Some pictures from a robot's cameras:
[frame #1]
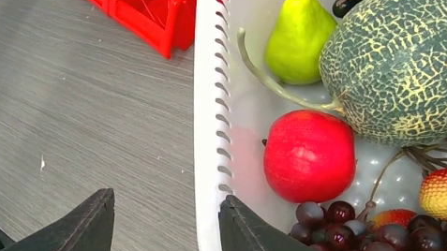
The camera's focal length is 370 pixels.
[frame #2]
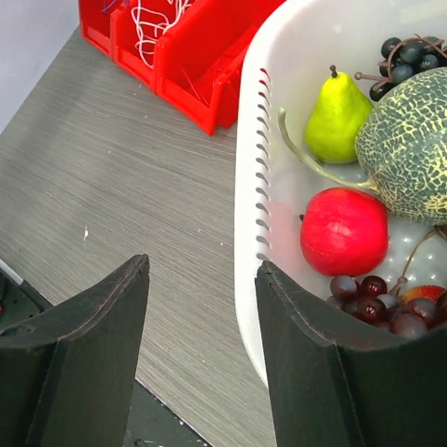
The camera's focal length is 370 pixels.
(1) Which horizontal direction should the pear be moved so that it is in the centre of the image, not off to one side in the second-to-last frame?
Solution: left
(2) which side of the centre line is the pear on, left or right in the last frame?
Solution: right
